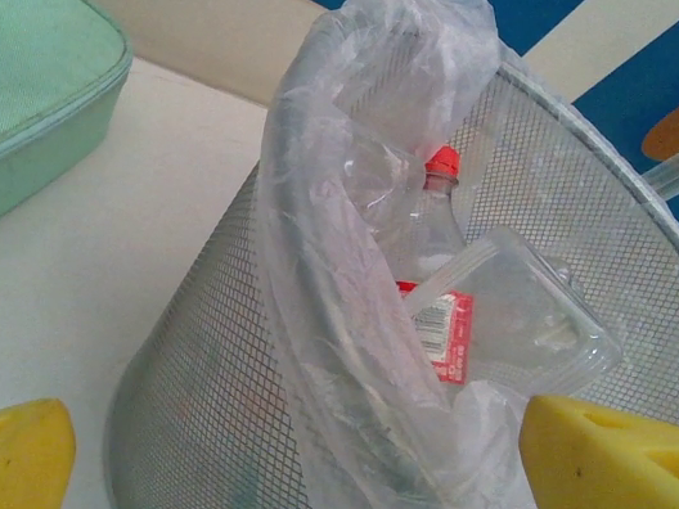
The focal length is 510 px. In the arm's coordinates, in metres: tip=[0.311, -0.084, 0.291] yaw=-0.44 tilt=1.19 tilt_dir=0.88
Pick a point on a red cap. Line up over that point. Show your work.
Red cap: at (445, 162)
Spot straight below the gripper: below the image
Error right in the image ≈ 0.125 m
Error up in the image ≈ 0.174 m
Image right, in the arm's axes = (cos(yaw), sin(yaw)) = (cos(-0.44), sin(-0.44)) = (0.905, -0.426)
Image up, in the arm's axes = (-sin(yaw), cos(yaw)) = (0.426, 0.905)
Move = error right · image right + error up · image up = 0.125 · (0.905, -0.426) + 0.174 · (0.426, 0.905) = (0.187, 0.104) m
Goal = tip + move = (0.311, -0.084) + (0.187, 0.104) = (0.498, 0.020) m
Length of the move = √(0.187² + 0.104²) = 0.214 m
Lined up before the move (within 0.02 m)? 0.214 ≥ 0.02, so no
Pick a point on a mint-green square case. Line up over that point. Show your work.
Mint-green square case: at (1, 70)
Spot straight below the gripper: below the image
Error right in the image ≈ -0.113 m
Error up in the image ≈ 0.261 m
Image right, in the arm's axes = (cos(yaw), sin(yaw)) = (cos(-0.44), sin(-0.44)) = (0.905, -0.426)
Image up, in the arm's axes = (-sin(yaw), cos(yaw)) = (0.426, 0.905)
Move = error right · image right + error up · image up = -0.113 · (0.905, -0.426) + 0.261 · (0.426, 0.905) = (0.009, 0.284) m
Goal = tip + move = (0.311, -0.084) + (0.009, 0.284) = (0.320, 0.200) m
Length of the move = √(0.009² + 0.284²) = 0.284 m
Lined up before the move (within 0.02 m)? 0.284 ≥ 0.02, so no
